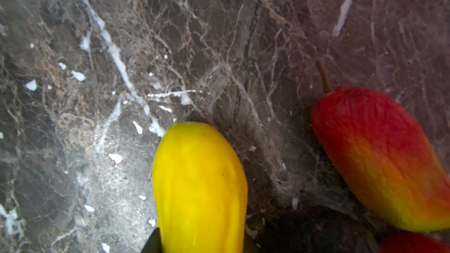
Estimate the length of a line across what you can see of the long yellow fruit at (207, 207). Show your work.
Real span ≈ 3.9 cm
Edge pixels: (156, 207), (246, 207)
Span in pixels = 246 − 156 = 90 px
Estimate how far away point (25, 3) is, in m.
0.12
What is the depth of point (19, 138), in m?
0.12
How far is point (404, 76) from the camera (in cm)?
11.9
